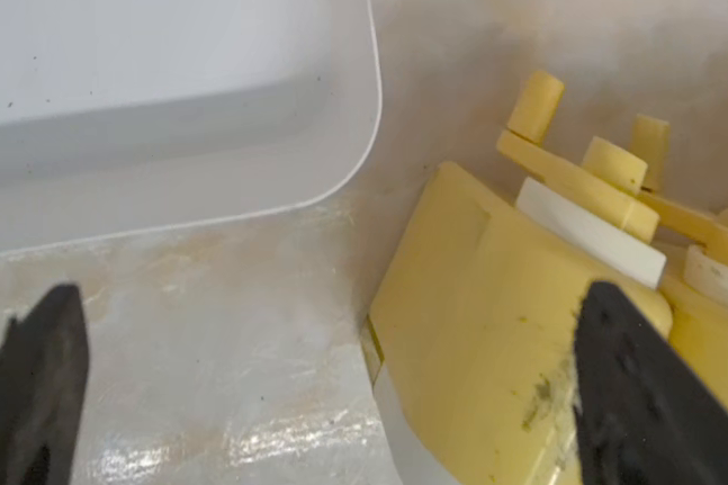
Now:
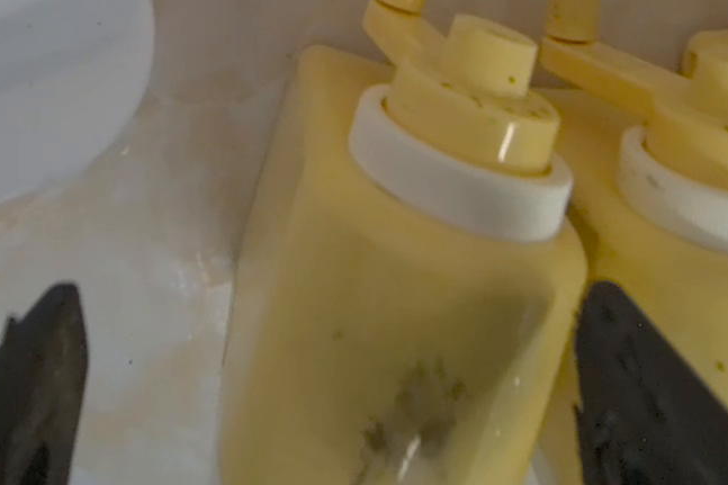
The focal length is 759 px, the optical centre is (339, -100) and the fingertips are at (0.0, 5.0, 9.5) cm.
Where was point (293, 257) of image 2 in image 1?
[481, 271]
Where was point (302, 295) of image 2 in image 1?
[492, 294]
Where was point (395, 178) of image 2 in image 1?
[557, 223]
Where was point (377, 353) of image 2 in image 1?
[549, 333]
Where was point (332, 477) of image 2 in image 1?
[510, 416]
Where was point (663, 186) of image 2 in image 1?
[721, 274]
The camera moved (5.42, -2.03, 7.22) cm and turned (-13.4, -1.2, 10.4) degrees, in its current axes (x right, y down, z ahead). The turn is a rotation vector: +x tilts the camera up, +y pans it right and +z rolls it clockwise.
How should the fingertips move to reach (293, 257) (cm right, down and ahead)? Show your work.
In image 1: (481, 271)
Lens distortion: small
Without the rotation = (481, 271) rotated by (13.4, 1.2, -10.4) degrees = (531, 43)
Parallax in x = 531 - 293 = 238 px
Pixels from centre = 531 - 339 = 192 px
Depth = (focal length * move right - pixels from centre * move ahead) / parallax = (759 * 5.42 - 192 * 7.22) / 238 = (4113.78 - 1386.24) / 238 = 2727.54 / 238 = 11.5 cm
Right of the camera ≈ -0.7 cm
Down from the camera ≈ 5.0 cm
Offset = (right, down, depth) - fingertips = (-0.7, 5.0, 11.5) - (0.0, 5.0, 9.5) = (-0.7, 0.0, 2.0) cm
Between the fingers? no
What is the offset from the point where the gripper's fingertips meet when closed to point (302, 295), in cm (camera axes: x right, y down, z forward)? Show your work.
In image 1: (492, 294)
Lens distortion: small
Without the rotation = (492, 294) rotated by (13.4, 1.2, -10.4) degrees = (544, 60)
Parallax in x = 544 - 302 = 242 px
Pixels from centre = 544 - 339 = 205 px
Depth = (focal length * move right - pixels from centre * move ahead) / parallax = (759 * 5.42 - 205 * 7.22) / 242 = (4113.78 - 1480.1) / 242 = 2633.68 / 242 = 10.9 cm
Right of the camera ≈ -0.5 cm
Down from the camera ≈ 5.3 cm
Offset = (right, down, depth) - fingertips = (-0.5, 5.3, 10.9) - (0.0, 5.0, 9.5) = (-0.5, 0.3, 1.4) cm
Between the fingers? maybe
